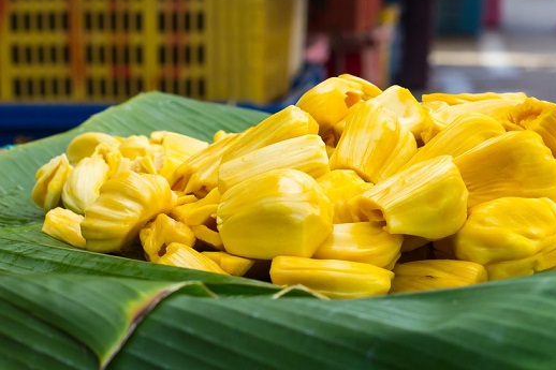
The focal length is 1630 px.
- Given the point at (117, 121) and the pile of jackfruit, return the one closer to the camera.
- The pile of jackfruit
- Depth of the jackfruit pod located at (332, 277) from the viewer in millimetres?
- 825mm
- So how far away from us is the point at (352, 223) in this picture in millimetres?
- 865mm
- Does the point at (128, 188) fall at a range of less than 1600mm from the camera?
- Yes
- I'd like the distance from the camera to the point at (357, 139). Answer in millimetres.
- 917mm
